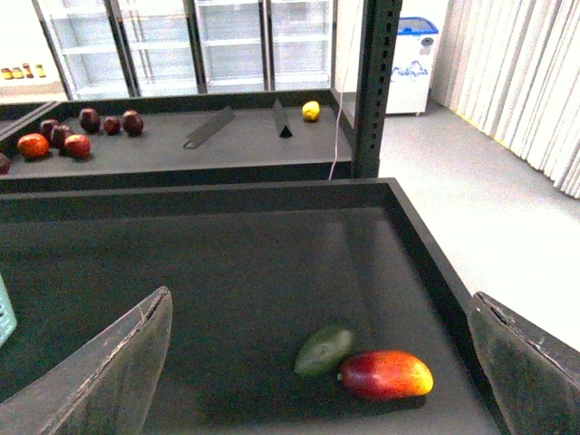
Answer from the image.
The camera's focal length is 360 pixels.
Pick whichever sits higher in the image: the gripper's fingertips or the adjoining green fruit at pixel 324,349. the gripper's fingertips
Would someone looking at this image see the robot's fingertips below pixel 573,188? yes
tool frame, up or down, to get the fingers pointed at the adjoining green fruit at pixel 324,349 down
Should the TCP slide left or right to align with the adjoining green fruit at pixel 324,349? right
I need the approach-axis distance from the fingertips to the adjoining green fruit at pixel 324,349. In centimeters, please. 26.8
